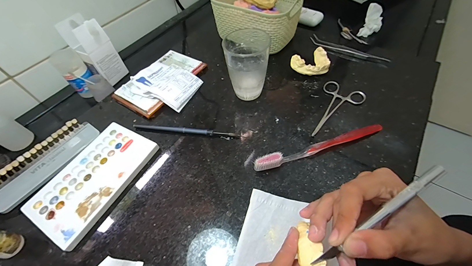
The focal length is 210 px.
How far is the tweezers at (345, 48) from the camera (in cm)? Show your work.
Edge pixels: (312, 35), (390, 62)
Real size parallel to the image plane ≈ 15.7 cm
Apparent size = √((390 - 312)² + (62 - 35)²) = 83 px
Depth = focal length × real size / apparent size = 210 × 15.7 / 83 = 39.7 cm
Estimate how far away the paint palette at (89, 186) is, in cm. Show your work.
Edge pixels: (136, 133), (43, 232)
Real size parallel to the image plane ≈ 18.4 cm
Apparent size = √((136 - 43)² + (232 - 133)²) = 136 px
Depth = focal length × real size / apparent size = 210 × 18.4 / 136 = 28.4 cm
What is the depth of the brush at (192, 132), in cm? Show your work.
Edge pixels: (133, 125), (239, 136)
Real size parallel to the image plane ≈ 16.4 cm
Apparent size = √((239 - 133)² + (136 - 125)²) = 107 px
Depth = focal length × real size / apparent size = 210 × 16.4 / 107 = 32.2 cm
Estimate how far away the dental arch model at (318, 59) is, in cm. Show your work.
Edge pixels: (289, 62), (330, 62)
Real size parallel to the image plane ≈ 7.3 cm
Apparent size = 330 - 289 = 41 px
Depth = focal length × real size / apparent size = 210 × 7.3 / 41 = 37.4 cm
